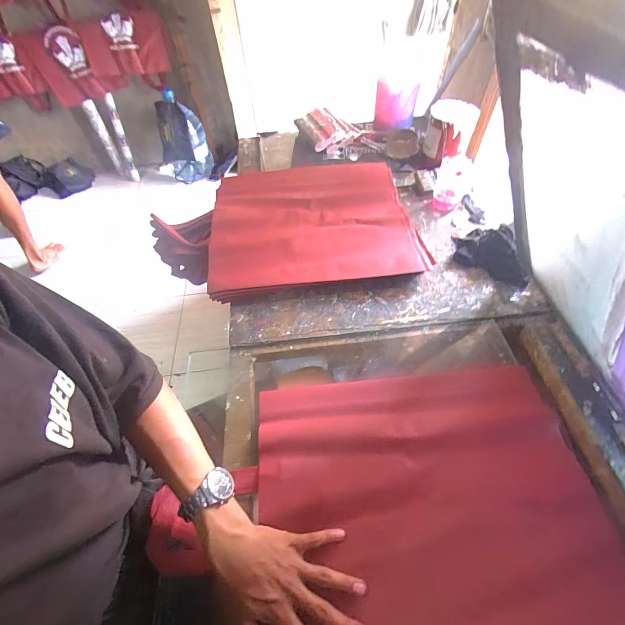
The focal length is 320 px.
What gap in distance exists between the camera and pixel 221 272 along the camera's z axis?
25.04 inches

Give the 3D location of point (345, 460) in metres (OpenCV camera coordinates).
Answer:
(0.048, 0.214, 0.466)

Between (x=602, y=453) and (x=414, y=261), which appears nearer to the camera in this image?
(x=602, y=453)

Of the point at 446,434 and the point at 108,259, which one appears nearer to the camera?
the point at 446,434

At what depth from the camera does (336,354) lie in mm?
581

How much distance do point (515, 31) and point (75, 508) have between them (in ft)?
1.866

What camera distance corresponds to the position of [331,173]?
824 millimetres

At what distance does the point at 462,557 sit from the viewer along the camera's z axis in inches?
15.74

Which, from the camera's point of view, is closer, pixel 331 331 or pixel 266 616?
pixel 266 616

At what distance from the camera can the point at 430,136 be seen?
825 mm

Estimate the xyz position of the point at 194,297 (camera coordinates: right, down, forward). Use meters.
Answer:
(-0.517, -0.065, 1.414)

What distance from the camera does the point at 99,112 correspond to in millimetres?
1611

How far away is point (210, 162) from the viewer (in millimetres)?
1851

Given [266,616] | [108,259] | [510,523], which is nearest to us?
[266,616]

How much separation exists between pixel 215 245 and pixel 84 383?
16.74 inches

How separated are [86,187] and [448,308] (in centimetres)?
211.1

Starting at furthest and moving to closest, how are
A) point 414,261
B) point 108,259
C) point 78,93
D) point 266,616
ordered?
1. point 108,259
2. point 78,93
3. point 414,261
4. point 266,616

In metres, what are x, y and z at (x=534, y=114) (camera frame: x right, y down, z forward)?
(0.253, -0.226, 0.369)

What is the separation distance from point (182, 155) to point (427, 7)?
139.3 cm

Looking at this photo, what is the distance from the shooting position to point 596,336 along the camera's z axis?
1.378ft

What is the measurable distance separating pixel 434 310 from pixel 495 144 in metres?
0.624

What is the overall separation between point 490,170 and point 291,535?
1.043 m

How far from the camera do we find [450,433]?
47.8 centimetres
